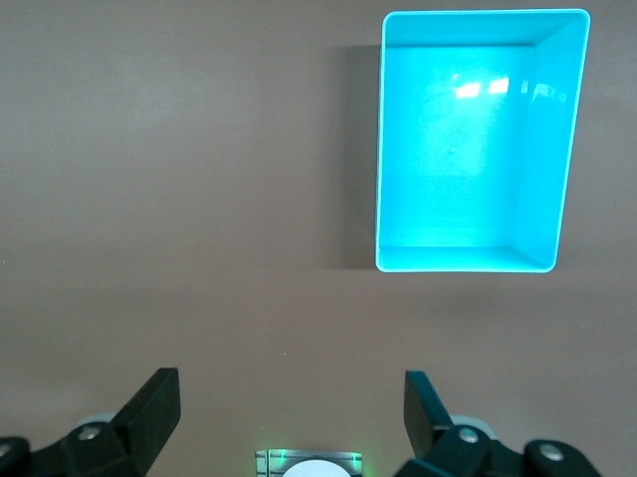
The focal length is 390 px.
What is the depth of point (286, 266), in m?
0.63
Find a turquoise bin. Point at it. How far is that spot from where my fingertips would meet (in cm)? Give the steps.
Where the fingertips would meet: pixel (295, 380), depth ≈ 16.4 cm
Turquoise bin: pixel (481, 84), depth ≈ 55.7 cm
Forward = object depth - fingertip depth = 55.7 - 16.4 = 39.3 cm
Right of the fingertips ≈ 24.4 cm
Down from the fingertips ≈ -28.6 cm
Total distance = √(forward² + right² + down²) = √(39.3² + 24.4² + (-28.6)²) = 54.4 cm
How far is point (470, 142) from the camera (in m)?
0.58
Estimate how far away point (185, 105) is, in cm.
57.5
